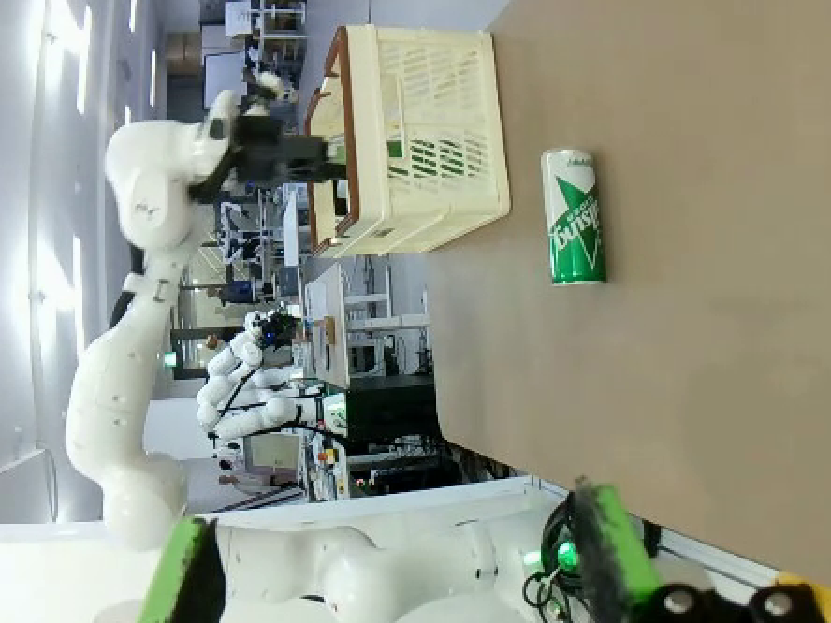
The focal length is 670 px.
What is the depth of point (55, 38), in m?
3.806
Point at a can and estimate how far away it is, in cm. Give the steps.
Location: (568, 169)
Edges: (566, 150), (579, 282)
Size in the image = √((579 - 566)² + (282 - 150)²) = 133 px
Physical size ≈ 12.7 cm
Depth = focal length × physical size / size in the image = 670 × 12.7 / 133 = 64.0 cm
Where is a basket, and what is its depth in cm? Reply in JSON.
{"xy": [407, 109], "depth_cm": 79.5}
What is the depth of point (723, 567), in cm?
67.2
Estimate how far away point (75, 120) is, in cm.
422.2
